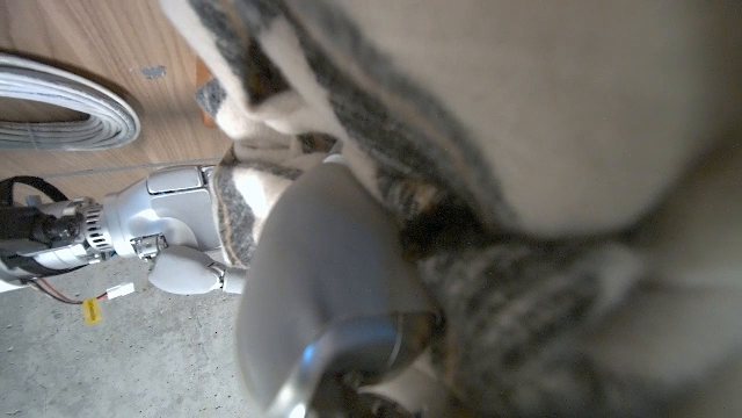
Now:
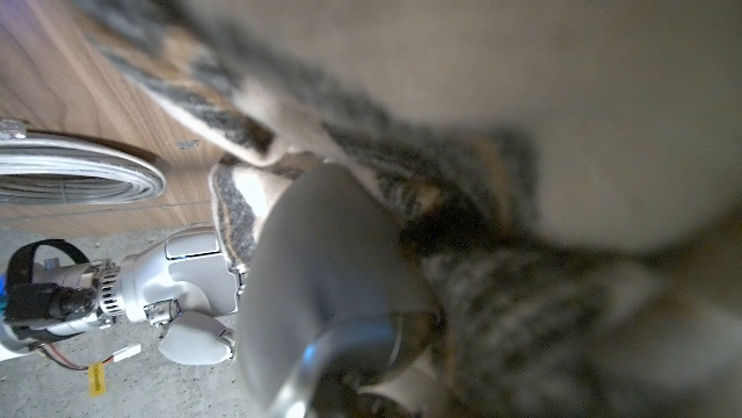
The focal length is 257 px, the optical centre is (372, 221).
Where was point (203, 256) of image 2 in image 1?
[187, 191]
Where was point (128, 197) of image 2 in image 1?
[102, 142]
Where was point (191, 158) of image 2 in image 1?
[163, 96]
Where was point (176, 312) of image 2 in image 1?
[164, 247]
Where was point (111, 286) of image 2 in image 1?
[96, 220]
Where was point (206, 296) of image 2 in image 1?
[193, 232]
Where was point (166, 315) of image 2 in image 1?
[153, 248]
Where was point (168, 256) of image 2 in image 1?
[150, 191]
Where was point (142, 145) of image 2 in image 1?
[104, 73]
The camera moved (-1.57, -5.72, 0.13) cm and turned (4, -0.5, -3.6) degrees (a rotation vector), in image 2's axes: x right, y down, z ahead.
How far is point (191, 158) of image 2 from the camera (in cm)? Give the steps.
Match in image 1: (163, 96)
Lens distortion: small, but non-square pixels can throw off triangulation
Depth ≈ 29.4 cm
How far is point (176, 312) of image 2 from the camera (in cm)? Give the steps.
Match in image 1: (164, 247)
Lens distortion: small, but non-square pixels can throw off triangulation
Depth ≈ 26.2 cm
